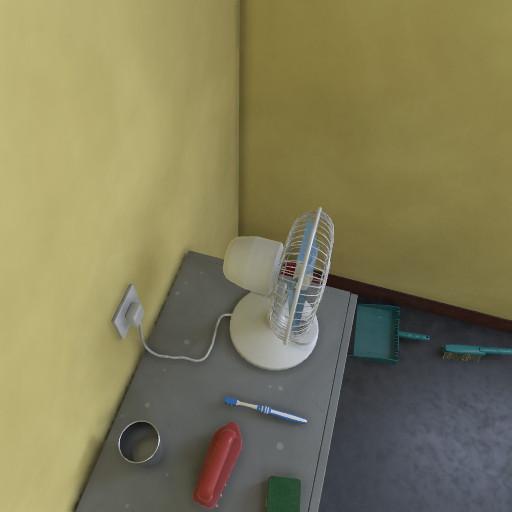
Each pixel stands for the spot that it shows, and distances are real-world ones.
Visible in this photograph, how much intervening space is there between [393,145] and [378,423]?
1050mm

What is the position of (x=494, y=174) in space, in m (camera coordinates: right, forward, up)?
(0.691, 1.363, 0.236)

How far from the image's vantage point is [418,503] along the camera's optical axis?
1.650 metres

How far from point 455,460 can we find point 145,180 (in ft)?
5.119

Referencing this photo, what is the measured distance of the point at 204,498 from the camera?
86.0 cm

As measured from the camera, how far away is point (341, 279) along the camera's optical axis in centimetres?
203.0

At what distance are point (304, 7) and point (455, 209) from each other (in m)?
0.796

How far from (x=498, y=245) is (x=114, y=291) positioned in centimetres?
132.1

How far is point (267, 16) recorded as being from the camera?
1161 mm

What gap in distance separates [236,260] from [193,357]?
326 millimetres

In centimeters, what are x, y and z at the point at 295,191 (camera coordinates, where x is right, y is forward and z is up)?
(13.9, 165.9, 22.7)

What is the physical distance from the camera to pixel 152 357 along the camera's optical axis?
3.521ft

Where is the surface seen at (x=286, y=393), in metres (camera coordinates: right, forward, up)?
(0.067, 1.040, -0.304)

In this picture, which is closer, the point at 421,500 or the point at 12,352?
the point at 12,352

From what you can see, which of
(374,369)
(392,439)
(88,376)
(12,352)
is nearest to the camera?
(12,352)

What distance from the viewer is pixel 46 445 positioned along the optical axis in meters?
0.731

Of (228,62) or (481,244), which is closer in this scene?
(228,62)

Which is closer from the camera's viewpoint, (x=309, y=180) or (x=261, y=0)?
(x=261, y=0)

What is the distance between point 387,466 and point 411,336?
51.4 centimetres

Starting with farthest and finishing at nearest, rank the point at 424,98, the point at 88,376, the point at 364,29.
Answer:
the point at 424,98 > the point at 364,29 > the point at 88,376

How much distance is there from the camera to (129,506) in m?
0.910

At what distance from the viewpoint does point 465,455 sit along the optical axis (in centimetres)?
174.2

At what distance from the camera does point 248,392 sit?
40.86 inches
